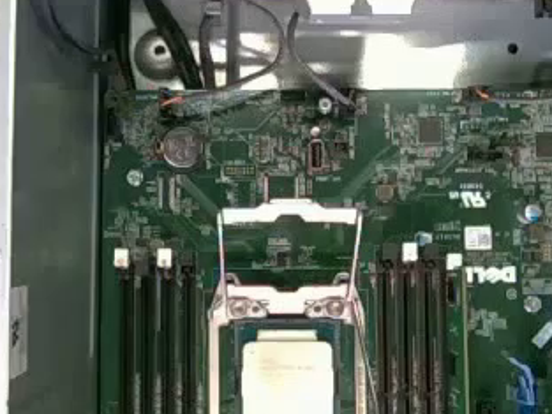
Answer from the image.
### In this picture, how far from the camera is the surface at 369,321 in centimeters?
34.3 cm

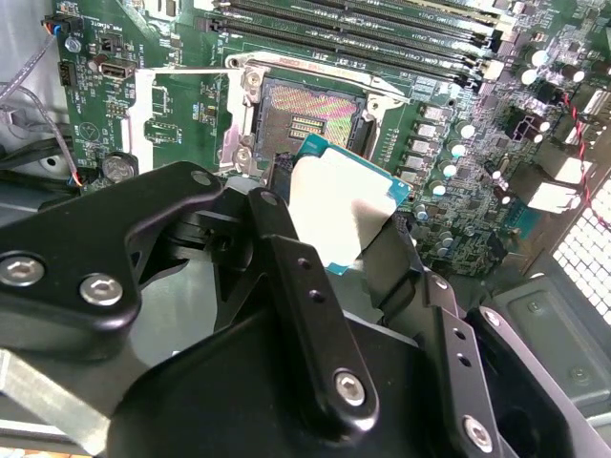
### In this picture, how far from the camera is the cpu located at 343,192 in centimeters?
14.8 cm

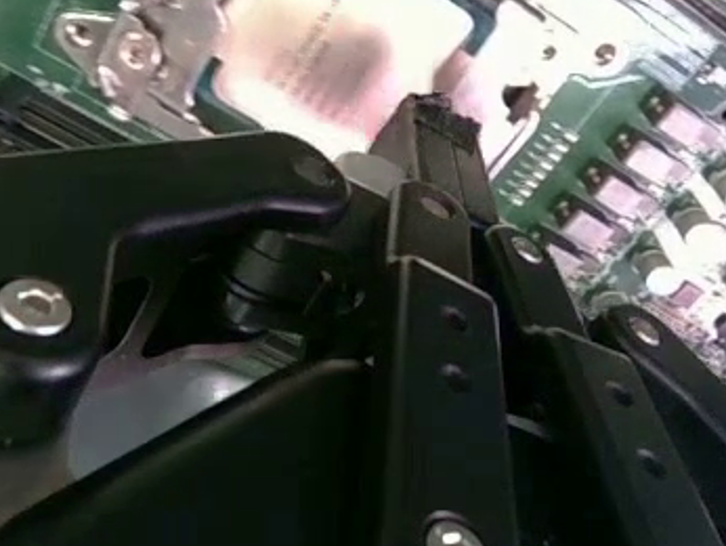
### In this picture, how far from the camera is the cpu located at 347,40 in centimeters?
16.1 cm

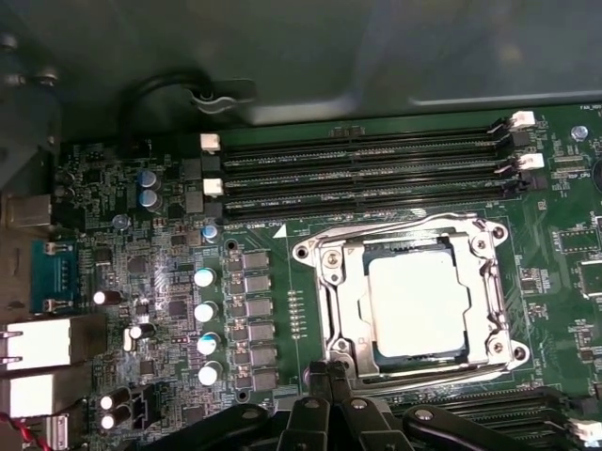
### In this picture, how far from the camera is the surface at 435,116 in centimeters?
18.4 cm

